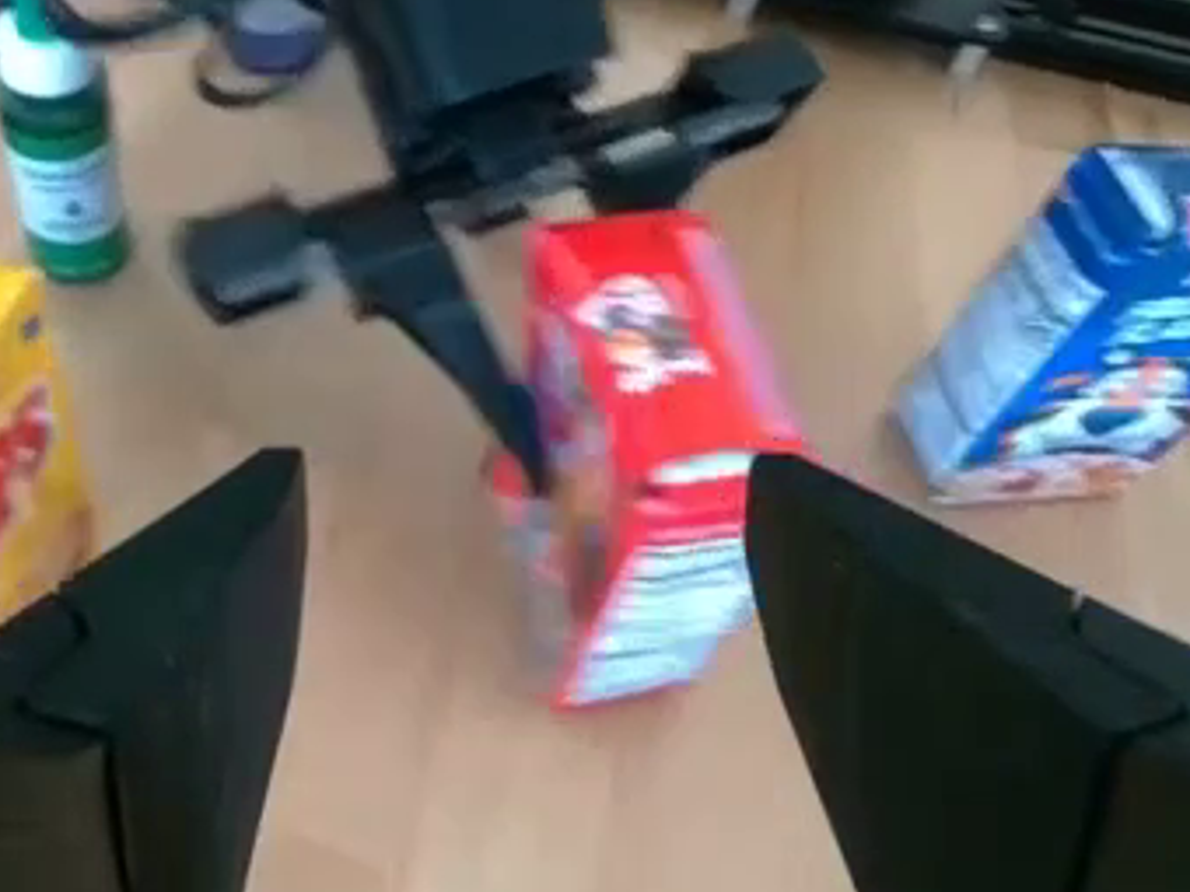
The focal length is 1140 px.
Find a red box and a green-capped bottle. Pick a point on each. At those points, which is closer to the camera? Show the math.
Red box: pixel (652, 365), depth ~ 23.2 cm
Green-capped bottle: pixel (54, 99), depth ~ 32.8 cm
Comparison: 23.2 < 32.8
Answer: red box
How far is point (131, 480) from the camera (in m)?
0.344
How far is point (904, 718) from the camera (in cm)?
7.8
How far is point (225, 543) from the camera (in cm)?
8.3
